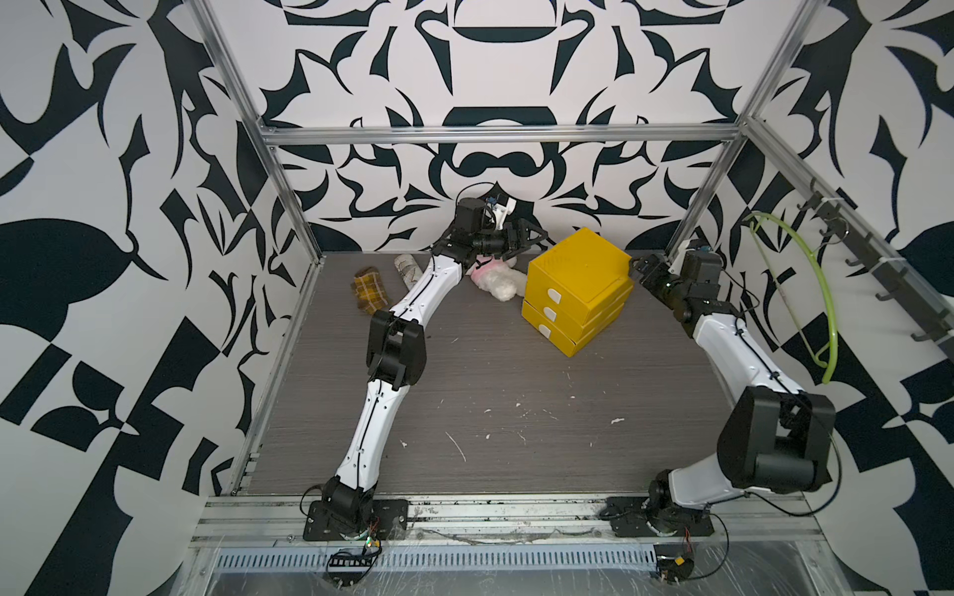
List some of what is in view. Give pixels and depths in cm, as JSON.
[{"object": "green cable loop", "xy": [831, 363], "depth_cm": 67.5}]
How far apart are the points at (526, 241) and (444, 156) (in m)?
0.368
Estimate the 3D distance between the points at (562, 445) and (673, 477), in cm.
24.9
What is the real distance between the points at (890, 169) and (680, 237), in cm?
58.3
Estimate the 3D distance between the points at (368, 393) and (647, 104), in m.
0.905
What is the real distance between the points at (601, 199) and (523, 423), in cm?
68.8
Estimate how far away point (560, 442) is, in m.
0.857
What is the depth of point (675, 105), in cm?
91.8
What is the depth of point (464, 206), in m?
0.790
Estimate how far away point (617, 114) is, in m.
0.925
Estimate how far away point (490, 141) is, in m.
0.982
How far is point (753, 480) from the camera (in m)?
0.457
